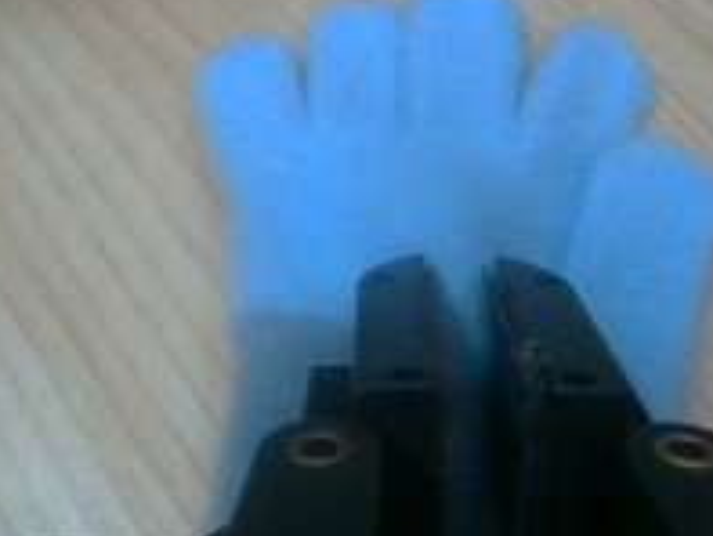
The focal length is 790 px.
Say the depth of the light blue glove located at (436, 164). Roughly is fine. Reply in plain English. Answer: The light blue glove located at (436, 164) is at a depth of 11 cm.
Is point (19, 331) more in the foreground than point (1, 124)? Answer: Yes.
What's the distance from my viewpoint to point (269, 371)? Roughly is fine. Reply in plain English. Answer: The picture puts point (269, 371) at a depth of 10 cm.
